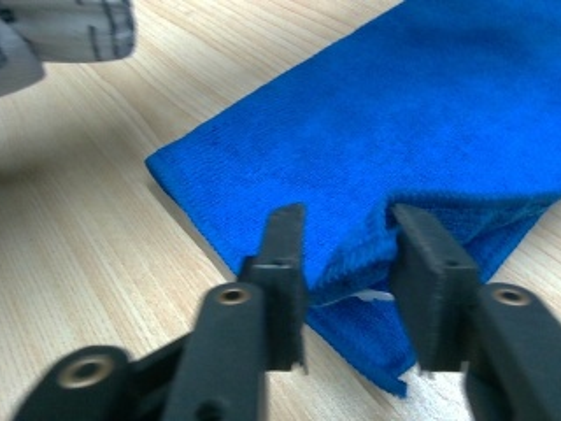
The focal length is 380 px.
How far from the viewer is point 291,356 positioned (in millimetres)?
76

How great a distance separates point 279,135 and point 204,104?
0.061 meters

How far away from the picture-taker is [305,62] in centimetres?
21.6

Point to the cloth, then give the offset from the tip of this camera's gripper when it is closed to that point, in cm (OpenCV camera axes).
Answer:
[433,113], offset (5.7, -5.4, 7.0)

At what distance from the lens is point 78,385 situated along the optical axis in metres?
0.056

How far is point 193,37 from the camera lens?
0.268 metres

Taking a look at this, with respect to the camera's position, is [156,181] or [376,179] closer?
[376,179]

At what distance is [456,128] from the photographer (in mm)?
174

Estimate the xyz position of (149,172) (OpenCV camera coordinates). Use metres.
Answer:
(-0.063, -0.018, 0.191)

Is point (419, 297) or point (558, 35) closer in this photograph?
point (419, 297)

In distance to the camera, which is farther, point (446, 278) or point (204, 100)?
point (204, 100)

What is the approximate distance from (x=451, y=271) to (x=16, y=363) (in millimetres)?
160

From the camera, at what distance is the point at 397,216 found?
0.298ft

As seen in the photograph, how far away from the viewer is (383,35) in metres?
0.221

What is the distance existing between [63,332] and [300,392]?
0.095 meters

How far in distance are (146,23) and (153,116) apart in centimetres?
11.0

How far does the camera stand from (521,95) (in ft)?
0.590

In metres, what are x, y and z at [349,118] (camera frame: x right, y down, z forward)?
(0.035, -0.046, 0.189)
